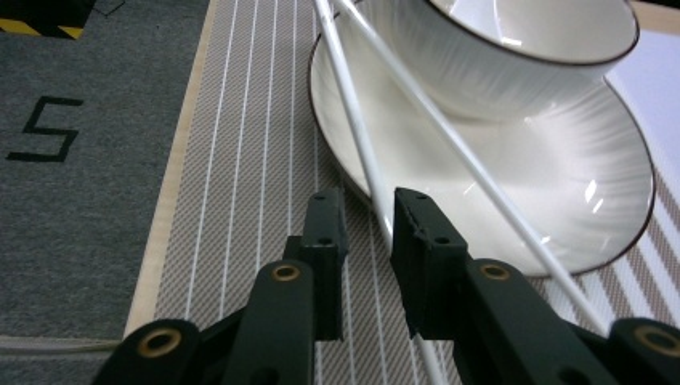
Q1. Guess how far pixel (275, 71) is from the lens. Report lengths in millimetres. Return JSON.
A1. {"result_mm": 204}

Q2. depth of pixel (568, 178)
Report lengths in millimetres. Return JSON.
A2. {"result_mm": 194}

Q3. How far away does pixel (113, 117) sit from the point where this was shot? Report lengths in millimetres. Return JSON.
A3. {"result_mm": 914}

Q4. At what distance from the camera does pixel (113, 154) appear? Report lengths in millimetres. Return JSON.
A4. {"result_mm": 863}

